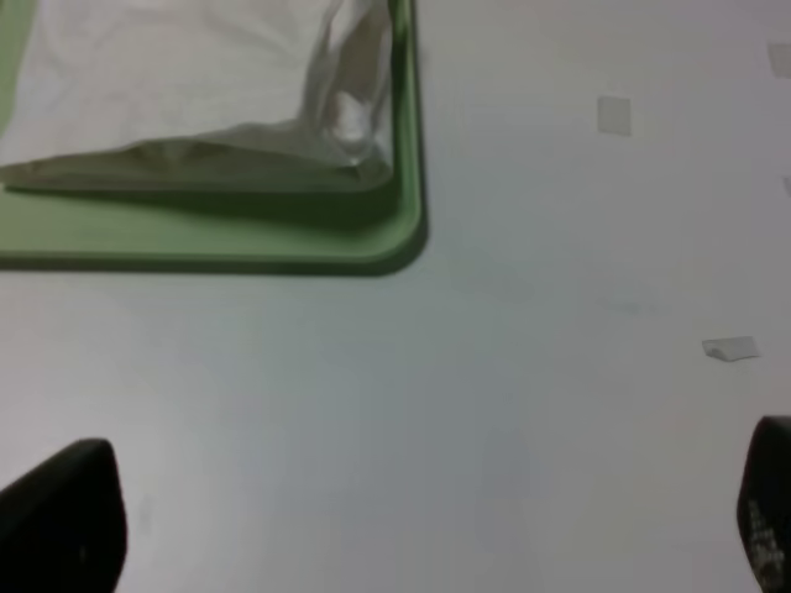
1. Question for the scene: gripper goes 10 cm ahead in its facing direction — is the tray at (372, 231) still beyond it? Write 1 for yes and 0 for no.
1
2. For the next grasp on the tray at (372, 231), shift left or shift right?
Left.
